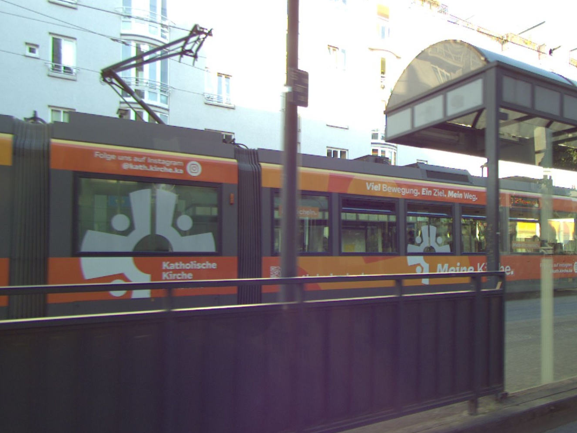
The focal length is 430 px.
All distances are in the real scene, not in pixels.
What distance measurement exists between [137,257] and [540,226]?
19.4ft

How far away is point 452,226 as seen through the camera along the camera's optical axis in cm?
1039

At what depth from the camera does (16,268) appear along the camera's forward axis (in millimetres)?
6525

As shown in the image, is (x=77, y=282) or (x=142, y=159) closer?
(x=77, y=282)

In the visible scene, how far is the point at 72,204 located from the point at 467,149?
5.74 meters

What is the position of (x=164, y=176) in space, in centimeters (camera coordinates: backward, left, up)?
(-747, 208, 64)

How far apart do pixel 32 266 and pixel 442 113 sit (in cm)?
611

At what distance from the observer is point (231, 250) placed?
25.8ft

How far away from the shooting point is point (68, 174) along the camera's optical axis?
6.86 meters

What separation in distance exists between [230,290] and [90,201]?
8.86ft

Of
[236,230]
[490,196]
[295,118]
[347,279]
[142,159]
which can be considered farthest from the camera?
[347,279]

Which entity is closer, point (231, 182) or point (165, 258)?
point (165, 258)

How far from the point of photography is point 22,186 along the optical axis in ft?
21.8

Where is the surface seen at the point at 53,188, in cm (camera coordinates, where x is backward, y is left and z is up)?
(-672, 350, 40)

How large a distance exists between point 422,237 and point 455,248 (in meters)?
1.10

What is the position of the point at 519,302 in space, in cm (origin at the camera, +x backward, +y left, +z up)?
(-1003, -568, -202)

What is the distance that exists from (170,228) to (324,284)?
3.20 metres

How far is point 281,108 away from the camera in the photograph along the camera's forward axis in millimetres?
2445

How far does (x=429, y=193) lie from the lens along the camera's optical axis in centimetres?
1011

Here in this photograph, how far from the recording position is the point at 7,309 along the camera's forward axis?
643cm

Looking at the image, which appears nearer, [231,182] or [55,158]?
[55,158]

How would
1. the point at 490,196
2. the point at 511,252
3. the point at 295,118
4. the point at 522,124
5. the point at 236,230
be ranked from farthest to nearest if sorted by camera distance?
the point at 511,252 > the point at 236,230 > the point at 522,124 > the point at 490,196 > the point at 295,118

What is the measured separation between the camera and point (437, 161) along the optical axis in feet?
34.9
